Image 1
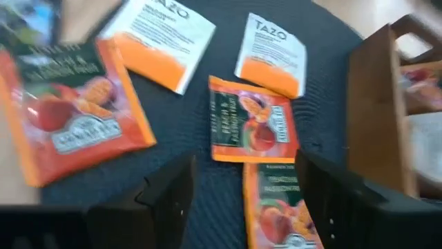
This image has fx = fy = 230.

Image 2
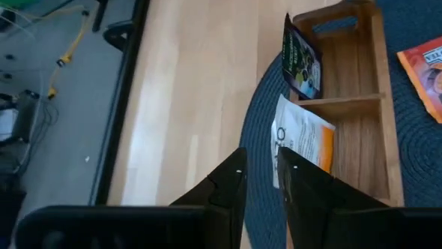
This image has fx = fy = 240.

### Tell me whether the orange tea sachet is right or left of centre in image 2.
Right.

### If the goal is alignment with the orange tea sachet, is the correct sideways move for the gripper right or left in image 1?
Left.

